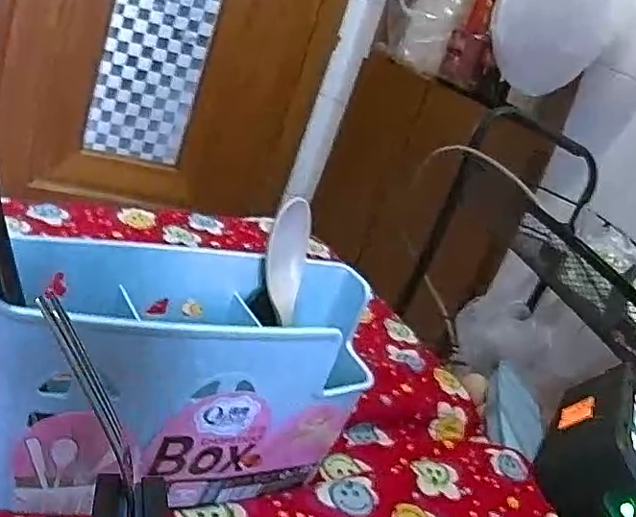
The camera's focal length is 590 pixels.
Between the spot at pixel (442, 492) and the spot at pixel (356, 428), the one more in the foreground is the spot at pixel (442, 492).
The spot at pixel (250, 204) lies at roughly 65 in from the camera.
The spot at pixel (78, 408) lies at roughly 8 in from the camera.
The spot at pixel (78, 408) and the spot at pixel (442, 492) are 10 in apart.
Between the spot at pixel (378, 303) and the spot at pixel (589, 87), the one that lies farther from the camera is the spot at pixel (589, 87).
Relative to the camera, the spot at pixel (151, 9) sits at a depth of 53 in.
